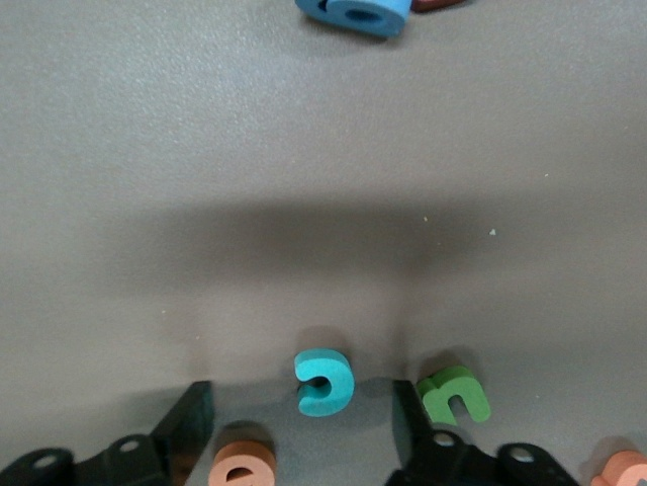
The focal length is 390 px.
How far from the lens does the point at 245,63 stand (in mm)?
124

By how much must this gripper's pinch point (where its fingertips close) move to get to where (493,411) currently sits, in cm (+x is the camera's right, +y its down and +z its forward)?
(8.1, 0.7, 0.1)

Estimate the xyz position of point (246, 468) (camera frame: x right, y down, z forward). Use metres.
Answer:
(-0.033, 0.090, 0.158)

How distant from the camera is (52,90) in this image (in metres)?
0.121

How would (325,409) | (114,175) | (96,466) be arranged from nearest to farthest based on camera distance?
(96,466) → (114,175) → (325,409)

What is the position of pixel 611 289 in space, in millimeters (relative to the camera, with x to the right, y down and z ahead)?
(114, 17, 156)

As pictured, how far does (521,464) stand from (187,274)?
115mm

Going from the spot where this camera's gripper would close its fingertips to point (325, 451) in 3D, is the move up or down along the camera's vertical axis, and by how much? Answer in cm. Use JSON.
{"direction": "down", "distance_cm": 2.2}

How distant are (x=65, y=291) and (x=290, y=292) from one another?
3.10 inches

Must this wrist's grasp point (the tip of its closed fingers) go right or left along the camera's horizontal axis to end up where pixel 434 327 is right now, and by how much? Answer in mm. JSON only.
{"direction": "right", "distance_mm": 52}

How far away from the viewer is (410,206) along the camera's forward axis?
0.140 metres

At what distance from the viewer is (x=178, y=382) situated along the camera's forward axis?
0.148m

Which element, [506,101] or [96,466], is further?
[506,101]

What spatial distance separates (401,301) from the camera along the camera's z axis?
0.488 ft

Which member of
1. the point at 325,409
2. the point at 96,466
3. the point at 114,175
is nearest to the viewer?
the point at 96,466

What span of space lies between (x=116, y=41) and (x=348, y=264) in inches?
4.06

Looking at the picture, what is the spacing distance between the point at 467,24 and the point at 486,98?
0.024m

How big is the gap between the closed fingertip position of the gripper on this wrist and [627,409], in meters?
0.143

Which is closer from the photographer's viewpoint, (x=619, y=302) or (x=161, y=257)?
(x=161, y=257)

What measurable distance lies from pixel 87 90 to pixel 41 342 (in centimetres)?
8.9

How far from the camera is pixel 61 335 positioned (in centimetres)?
13.9

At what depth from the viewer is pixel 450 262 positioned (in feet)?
0.482

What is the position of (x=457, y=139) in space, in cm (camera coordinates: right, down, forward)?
(4.6, -3.8, 13.6)

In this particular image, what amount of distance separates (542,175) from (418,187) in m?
0.047

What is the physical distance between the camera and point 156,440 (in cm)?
11.2

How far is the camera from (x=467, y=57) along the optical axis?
0.130m

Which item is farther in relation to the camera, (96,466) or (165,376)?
(165,376)
